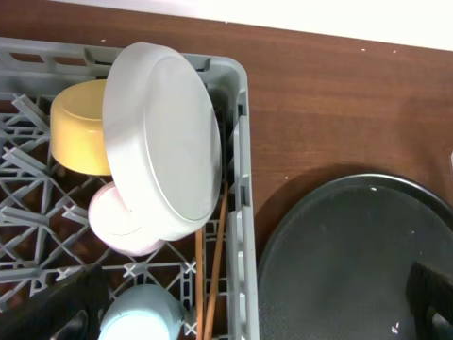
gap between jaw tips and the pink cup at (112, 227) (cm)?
20.5 centimetres.
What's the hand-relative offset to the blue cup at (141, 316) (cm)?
9.5 centimetres left, 14.2 centimetres down, 9.8 centimetres forward.
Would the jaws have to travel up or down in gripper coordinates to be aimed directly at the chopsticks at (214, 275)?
Down.
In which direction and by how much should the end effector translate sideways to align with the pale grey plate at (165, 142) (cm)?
7.3 centimetres left.
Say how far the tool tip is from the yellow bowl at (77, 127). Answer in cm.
24.9 centimetres.
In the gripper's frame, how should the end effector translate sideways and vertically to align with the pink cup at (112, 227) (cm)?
12.4 centimetres left, 8.5 centimetres down.
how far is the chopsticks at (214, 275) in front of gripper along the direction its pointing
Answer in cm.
19.0 centimetres.
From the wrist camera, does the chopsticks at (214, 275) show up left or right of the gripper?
Left.
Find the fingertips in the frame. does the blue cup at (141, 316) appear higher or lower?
Lower.
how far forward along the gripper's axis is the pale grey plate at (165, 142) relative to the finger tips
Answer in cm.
15.6 centimetres.
